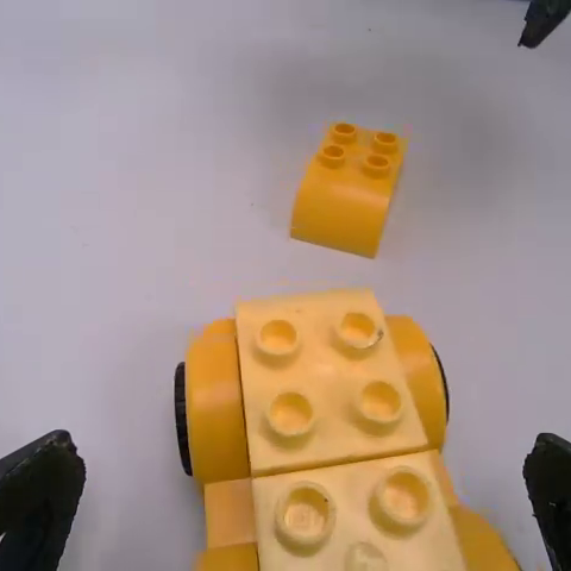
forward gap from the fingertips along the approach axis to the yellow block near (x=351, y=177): 9.4 cm
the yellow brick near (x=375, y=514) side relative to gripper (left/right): Right
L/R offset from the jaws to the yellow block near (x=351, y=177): Right by 1.8 cm
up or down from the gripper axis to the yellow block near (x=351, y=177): Up
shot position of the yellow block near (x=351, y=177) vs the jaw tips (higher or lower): Higher
